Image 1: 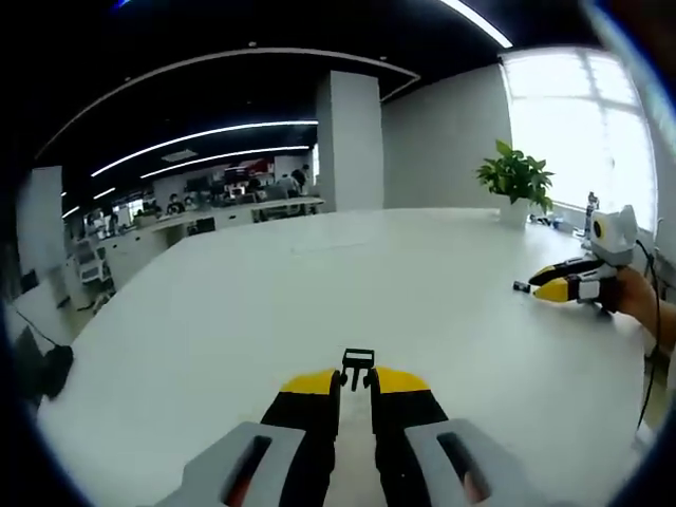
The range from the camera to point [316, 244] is 21.1 inches.
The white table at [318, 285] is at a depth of 12.7 inches.
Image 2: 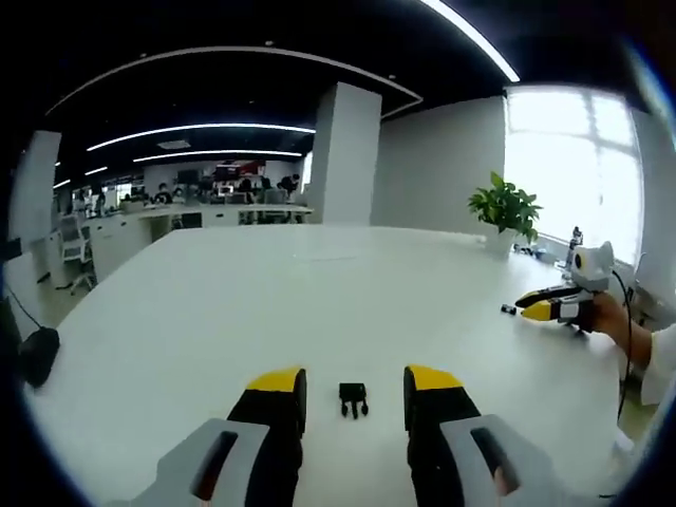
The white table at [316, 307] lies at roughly 11.6 inches from the camera.
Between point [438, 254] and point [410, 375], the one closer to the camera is point [410, 375].
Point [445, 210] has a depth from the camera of 108.4 inches.
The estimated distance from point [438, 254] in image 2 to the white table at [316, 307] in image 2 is 20.8 inches.
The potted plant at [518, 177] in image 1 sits 25.9 inches from the camera.
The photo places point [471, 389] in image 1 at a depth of 5.3 inches.
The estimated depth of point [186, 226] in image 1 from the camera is 96.6 inches.
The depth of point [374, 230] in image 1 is 26.5 inches.
